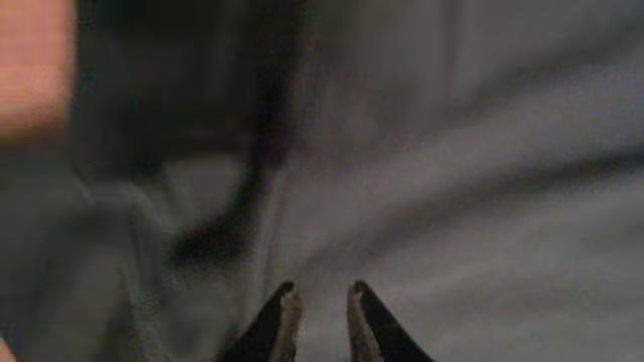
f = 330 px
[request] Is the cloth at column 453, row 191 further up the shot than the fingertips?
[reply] Yes.
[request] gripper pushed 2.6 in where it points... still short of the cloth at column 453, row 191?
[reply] Yes
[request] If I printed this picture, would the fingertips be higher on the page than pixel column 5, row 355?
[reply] Yes.
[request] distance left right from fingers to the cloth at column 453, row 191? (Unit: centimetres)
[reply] 7.0 cm to the right to line up with the cloth at column 453, row 191.
